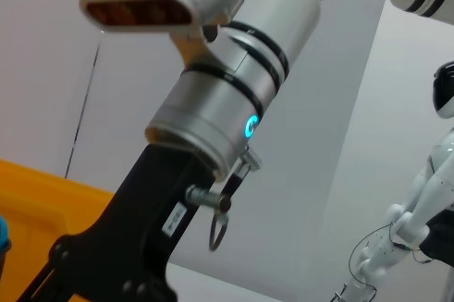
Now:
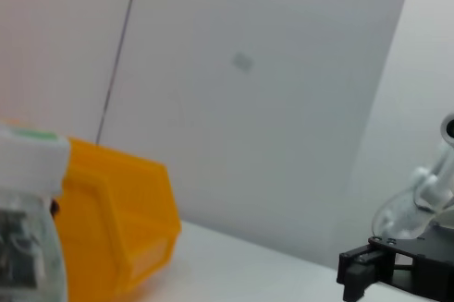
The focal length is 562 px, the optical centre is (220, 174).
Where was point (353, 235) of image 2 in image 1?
[331, 273]
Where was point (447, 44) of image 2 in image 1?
[419, 83]
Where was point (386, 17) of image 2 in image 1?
[359, 52]
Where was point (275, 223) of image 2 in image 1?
[249, 260]
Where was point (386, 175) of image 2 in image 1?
[363, 211]
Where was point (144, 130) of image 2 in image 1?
[114, 165]
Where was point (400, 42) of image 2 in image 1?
[374, 81]
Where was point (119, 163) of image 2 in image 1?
[83, 197]
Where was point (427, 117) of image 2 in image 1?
[401, 154]
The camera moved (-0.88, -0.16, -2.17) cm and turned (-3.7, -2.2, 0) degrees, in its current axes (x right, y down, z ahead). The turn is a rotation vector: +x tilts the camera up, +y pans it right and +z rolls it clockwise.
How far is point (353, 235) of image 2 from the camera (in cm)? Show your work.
Same point in image 1: (331, 273)
Lens distortion: small
Corrected for the turn = (331, 273) rotated by (3.7, 2.2, 0) degrees = (352, 237)
Shift in y = 237 - 235 = 2 px, too small to triangulate
Depth by eye ~ 242.0 cm
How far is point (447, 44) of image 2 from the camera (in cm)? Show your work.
Same point in image 1: (419, 83)
Lens distortion: small
Corrected for the turn = (419, 83) rotated by (3.7, 2.2, 0) degrees = (446, 44)
Shift in x = 446 - 447 = -1 px, too small to triangulate
Depth by eye ~ 225.9 cm
